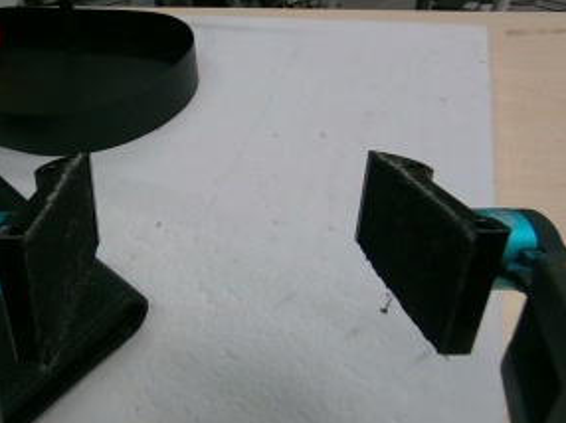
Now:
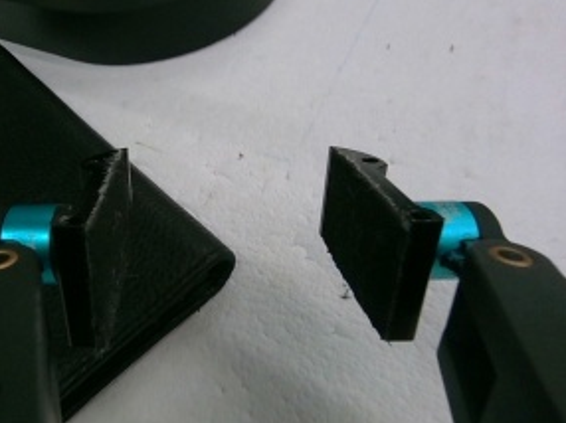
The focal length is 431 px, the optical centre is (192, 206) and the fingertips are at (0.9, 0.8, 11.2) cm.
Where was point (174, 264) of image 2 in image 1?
[96, 308]
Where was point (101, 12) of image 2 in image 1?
[46, 115]
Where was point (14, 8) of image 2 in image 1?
out of view
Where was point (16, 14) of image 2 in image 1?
out of view
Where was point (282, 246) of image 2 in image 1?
[188, 292]
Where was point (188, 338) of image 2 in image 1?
[111, 372]
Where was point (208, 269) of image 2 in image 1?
[123, 310]
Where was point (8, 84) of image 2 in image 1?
out of view
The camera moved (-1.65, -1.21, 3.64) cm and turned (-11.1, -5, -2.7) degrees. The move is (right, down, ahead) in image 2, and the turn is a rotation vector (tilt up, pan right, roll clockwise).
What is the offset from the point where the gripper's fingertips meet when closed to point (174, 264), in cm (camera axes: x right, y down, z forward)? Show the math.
Same point in image 1: (96, 308)
Lens distortion: small
Corrected for the turn = (96, 308) rotated by (11.1, 5, 2.7) degrees = (134, 218)
Shift in y = 218 - 264 = -46 px
Pixels from centre = 218 - 206 = 12 px
Depth = (focal length · move down - pixels from centre · move ahead) / shift = (431 · (-1.21) - 12 · 3.64) / (-46) = (-521.51 - 43.68) / (-46) = -565.19 / (-46) = 12.3 cm
Right of the camera = (x - centre x) · depth / focal length = (174 - 192) · 12.3 / 431 = -0.5 cm
Down from the camera = (y - centre y) · depth / focal length = (264 - 206) · 12.3 / 431 = 1.7 cm
From the fingertips = (right, down, depth) - fingertips = (-0.5, 1.7, 12.3) - (0.9, 0.8, 11.2) = (-1.4, 0.9, 1.1) cm
Between the fingers? maybe
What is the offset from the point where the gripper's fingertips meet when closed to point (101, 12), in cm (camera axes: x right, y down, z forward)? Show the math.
Same point in image 1: (46, 115)
Lens distortion: small, but the point shifts too little to triangulate reliably
Estimated depth ≈ 19.7 cm
Right of the camera = (x - centre x) · depth / focal length = (101 - 192) · 19.7 / 431 = -4.2 cm
Down from the camera = (y - centre y) · depth / focal length = (12 - 206) · 19.7 / 431 = -8.9 cm
From the fingertips = (right, down, depth) - fingertips = (-4.2, -8.9, 19.7) - (0.9, 0.8, 11.2) = (-5.1, -9.7, 8.5) cm
Between the fingers? no
